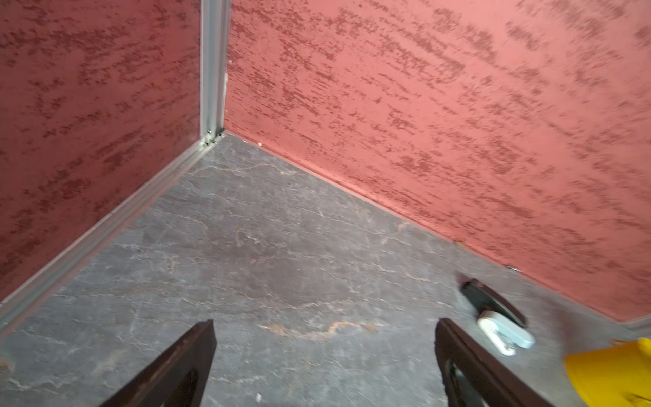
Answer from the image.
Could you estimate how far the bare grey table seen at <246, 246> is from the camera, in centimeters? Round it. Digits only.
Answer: 35
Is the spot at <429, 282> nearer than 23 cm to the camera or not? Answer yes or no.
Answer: no
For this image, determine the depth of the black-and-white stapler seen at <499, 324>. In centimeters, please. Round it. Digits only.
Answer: 39
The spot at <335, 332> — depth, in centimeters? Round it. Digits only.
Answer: 32
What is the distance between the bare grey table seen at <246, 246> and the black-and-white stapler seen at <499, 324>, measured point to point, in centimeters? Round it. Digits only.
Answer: 44
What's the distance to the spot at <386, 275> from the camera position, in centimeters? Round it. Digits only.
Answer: 41
